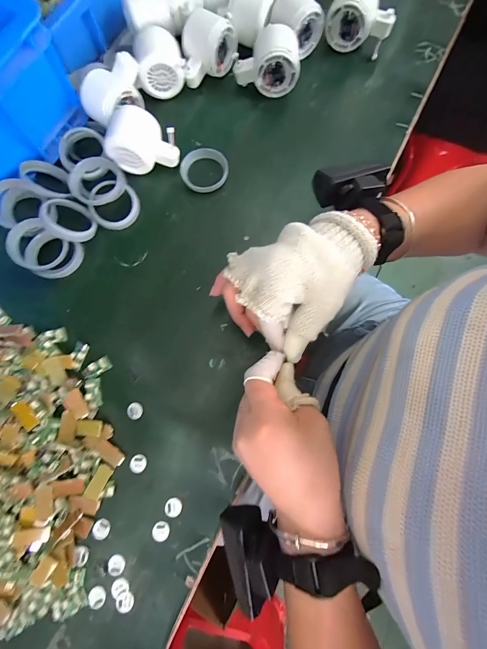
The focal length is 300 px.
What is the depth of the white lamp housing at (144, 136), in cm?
36.3
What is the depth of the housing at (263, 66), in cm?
39.5
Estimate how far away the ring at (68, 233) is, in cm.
35.3
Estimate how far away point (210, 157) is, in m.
0.38
